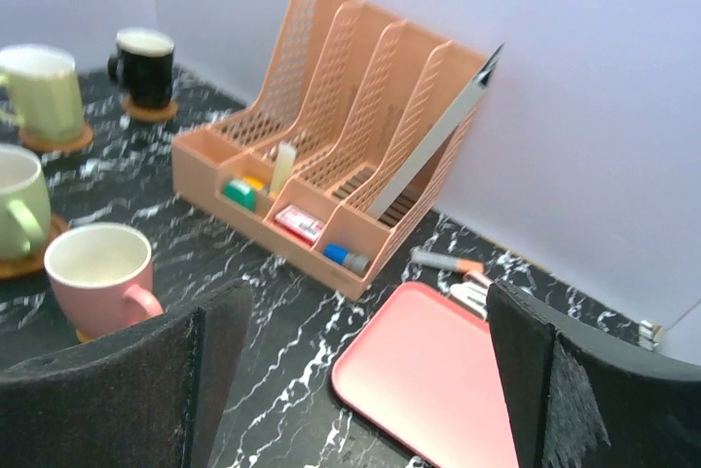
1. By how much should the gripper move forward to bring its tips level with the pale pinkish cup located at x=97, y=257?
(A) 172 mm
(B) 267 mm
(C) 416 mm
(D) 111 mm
A
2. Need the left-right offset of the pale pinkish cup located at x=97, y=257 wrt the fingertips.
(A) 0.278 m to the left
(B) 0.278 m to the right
A
